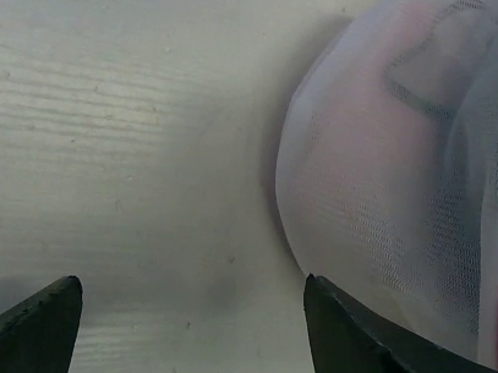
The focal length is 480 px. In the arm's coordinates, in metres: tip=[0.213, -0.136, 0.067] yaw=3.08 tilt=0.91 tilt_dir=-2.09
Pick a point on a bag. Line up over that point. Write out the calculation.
Bag: at (442, 180)
Going straight down, the gripper lands at: (133, 260)
Error right in the picture ≈ 0.071 m
Error up in the picture ≈ 0.034 m
Picture right, in the arm's axes = (cos(yaw), sin(yaw)) = (cos(3.08), sin(3.08)) = (-0.998, 0.062)
Picture up, in the arm's axes = (-sin(yaw), cos(yaw)) = (-0.062, -0.998)
Move = error right · picture right + error up · picture up = 0.071 · (-0.998, 0.062) + 0.034 · (-0.062, -0.998) = (-0.073, -0.030) m
Goal = tip + move = (0.213, -0.136) + (-0.073, -0.030) = (0.140, -0.166) m
Distance to move = √((-0.073)² + (-0.030)²) = 0.079 m
Lined up already (within 0.02 m)? 0.079 ≥ 0.02, so no
